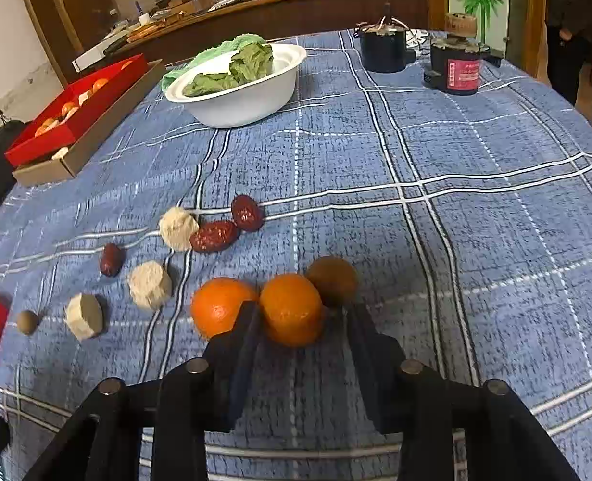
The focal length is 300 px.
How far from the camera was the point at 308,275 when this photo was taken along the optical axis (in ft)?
0.467

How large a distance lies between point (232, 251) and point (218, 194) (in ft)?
0.194

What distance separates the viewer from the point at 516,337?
0.112 meters

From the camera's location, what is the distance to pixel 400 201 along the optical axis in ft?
0.593

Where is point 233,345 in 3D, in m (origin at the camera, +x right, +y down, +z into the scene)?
(-0.020, 0.034, 0.090)

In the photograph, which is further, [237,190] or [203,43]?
[203,43]

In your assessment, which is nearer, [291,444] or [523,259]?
[291,444]

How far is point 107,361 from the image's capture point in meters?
0.148

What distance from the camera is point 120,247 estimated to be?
205 mm

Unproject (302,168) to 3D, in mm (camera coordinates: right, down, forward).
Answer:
(5, -55, 219)

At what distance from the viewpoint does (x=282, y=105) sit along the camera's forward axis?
0.274 m

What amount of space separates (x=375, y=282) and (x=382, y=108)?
0.186m

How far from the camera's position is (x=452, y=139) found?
211 millimetres

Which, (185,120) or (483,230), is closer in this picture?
(483,230)

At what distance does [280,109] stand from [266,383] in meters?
0.256

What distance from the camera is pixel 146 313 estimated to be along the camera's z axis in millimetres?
165

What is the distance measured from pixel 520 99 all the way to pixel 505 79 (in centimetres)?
5.8

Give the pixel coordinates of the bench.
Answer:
(474, 226)
